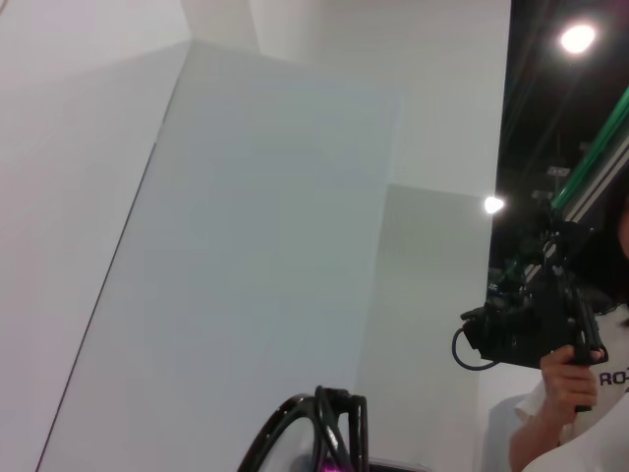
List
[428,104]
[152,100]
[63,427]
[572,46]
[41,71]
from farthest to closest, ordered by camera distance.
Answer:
[572,46] → [428,104] → [152,100] → [63,427] → [41,71]

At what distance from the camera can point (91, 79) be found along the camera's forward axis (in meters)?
0.774

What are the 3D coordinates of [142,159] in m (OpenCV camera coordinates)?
(-0.262, -0.126, 0.957)

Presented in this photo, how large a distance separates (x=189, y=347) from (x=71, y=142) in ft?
1.066

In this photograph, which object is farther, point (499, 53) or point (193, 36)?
point (499, 53)

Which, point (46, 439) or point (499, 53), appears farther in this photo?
point (499, 53)

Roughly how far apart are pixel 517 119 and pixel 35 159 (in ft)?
12.619

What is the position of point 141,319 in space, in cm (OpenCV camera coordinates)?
(-24.3, 11.7, 87.5)

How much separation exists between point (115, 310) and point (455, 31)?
1.860 m

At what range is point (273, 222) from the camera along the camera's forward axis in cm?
95.6

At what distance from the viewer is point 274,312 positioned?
2.951 feet

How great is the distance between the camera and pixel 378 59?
2.219 m

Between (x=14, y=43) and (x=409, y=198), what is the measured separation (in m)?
1.529

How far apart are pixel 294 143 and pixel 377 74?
1.290 m

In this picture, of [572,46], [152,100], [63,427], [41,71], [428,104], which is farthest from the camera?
[572,46]

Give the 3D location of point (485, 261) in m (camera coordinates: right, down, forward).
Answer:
(0.569, 0.071, 1.932)

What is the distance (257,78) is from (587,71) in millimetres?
3050

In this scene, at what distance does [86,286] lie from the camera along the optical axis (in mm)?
842

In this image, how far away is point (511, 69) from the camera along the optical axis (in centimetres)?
364.4

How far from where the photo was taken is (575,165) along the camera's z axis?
14.295ft

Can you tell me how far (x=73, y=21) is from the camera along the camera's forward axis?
2.334 feet

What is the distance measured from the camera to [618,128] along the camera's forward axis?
3.268 meters

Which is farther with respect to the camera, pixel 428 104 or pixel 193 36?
pixel 428 104
